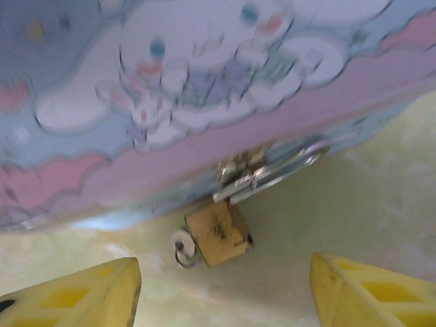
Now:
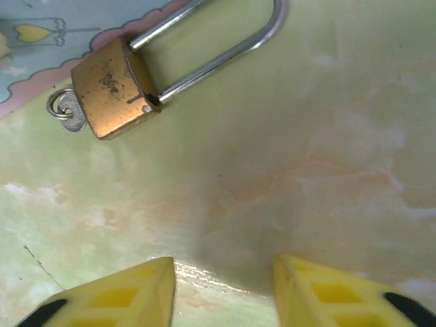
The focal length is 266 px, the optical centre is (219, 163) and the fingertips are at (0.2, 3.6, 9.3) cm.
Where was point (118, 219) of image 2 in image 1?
[223, 294]
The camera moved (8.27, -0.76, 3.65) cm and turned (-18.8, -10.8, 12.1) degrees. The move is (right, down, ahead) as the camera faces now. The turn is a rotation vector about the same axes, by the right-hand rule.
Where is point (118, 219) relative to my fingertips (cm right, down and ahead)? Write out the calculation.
Same point in image 1: (223, 294)
Lens distortion: small
Corrected for the turn = (223, 294) rotated by (18.8, 10.8, -12.1) degrees = (288, 192)
Parallax in x = 288 − 118 = 170 px
Pixels from centre = 288 − 219 = 69 px
Depth = (focal length × move right − pixels from centre × move ahead) / parallax = (266 × 8.27 − 69 × 3.65) / 170 = (2199.82 − 251.85) / 170 = 1947.97 / 170 = 11.5 cm
Right of the camera = (x − centre x) × depth / focal length = (118 − 219) × 11.5 / 266 = -4.4 cm
Down from the camera = (y − centre y) × depth / focal length = (219 − 163) × 11.5 / 266 = 2.4 cm
From the fingertips = (right, down, depth) − fingertips = (-4.4, 2.4, 11.5) − (0.2, 3.6, 9.3) = (-4.6, -1.2, 2.2) cm
Would closing now pinch that exact spot? no
